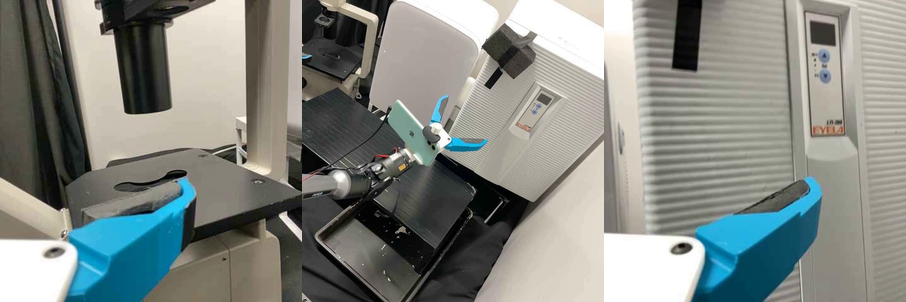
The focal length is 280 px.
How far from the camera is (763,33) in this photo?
19.3 centimetres

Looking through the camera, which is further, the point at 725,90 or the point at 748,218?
the point at 725,90

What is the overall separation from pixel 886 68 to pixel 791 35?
78 millimetres

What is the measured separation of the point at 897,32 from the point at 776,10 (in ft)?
0.318

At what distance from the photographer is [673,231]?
18.1cm

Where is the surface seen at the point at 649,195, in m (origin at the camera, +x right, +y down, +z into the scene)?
(-0.065, 0.028, 0.179)

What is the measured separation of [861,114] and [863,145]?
2.3 cm

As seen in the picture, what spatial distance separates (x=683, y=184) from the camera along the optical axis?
182 millimetres

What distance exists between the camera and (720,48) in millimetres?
186

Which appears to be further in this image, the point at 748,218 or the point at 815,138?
the point at 815,138

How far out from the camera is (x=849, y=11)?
207 millimetres

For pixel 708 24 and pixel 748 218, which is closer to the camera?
pixel 748 218

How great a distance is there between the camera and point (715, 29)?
0.607 feet

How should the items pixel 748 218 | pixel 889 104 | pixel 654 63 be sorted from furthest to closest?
pixel 889 104 > pixel 654 63 > pixel 748 218

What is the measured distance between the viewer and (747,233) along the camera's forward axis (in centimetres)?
7.8

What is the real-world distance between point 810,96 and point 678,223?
124 millimetres

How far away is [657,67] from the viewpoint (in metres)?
0.178

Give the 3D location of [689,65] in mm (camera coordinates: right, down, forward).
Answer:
(-41, -54, 182)

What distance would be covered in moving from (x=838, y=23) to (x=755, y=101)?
8.7 centimetres

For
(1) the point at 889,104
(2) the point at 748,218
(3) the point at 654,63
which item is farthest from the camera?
(1) the point at 889,104

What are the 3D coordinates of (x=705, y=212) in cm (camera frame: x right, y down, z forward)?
(-3.2, 4.0, 18.5)

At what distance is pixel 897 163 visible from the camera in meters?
0.213

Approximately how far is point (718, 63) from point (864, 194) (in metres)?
0.138
